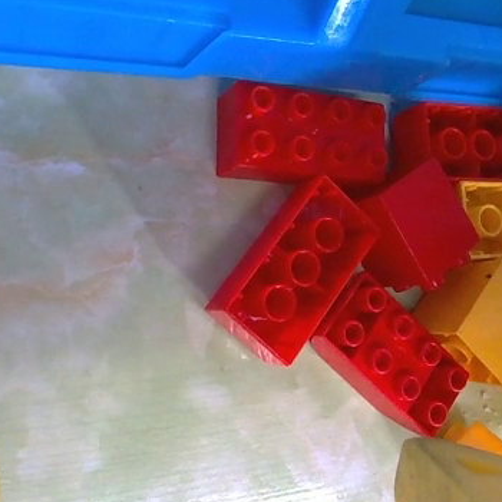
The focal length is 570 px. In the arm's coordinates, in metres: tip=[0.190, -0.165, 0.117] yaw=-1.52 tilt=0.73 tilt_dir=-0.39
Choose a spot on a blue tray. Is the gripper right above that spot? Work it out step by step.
Blue tray: pixel (89, 19)
Where the gripper would land: (87, 380)
Error right in the picture ~ -0.012 m
Error up in the picture ~ 0.101 m
Picture right, in the arm's axes = (cos(yaw), sin(yaw)) = (cos(-1.52), sin(-1.52)) = (0.051, -0.999)
Picture up, in the arm's axes = (-sin(yaw), cos(yaw)) = (0.999, 0.051)
Move = error right * picture right + error up * picture up = -0.012 * (0.051, -0.999) + 0.101 * (0.999, 0.051) = (0.100, 0.017) m
New position = tip + move = (0.190, -0.165) + (0.100, 0.017) = (0.290, -0.148) m
Length of the move = sqrt(0.100**2 + 0.017**2) = 0.101 m
Lined up (within 0.02 m)? 0.101 >= 0.02, so no
